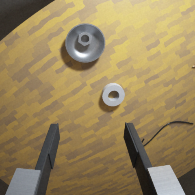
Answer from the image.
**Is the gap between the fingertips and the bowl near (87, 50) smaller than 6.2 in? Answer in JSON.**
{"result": false}

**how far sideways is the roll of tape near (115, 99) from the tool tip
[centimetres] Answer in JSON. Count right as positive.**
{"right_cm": 7.7}

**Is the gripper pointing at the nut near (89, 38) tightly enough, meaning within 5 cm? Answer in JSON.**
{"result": false}

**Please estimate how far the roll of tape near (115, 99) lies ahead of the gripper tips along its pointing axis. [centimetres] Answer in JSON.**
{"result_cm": 29.5}

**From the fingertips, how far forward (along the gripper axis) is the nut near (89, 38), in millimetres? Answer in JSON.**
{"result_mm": 279}

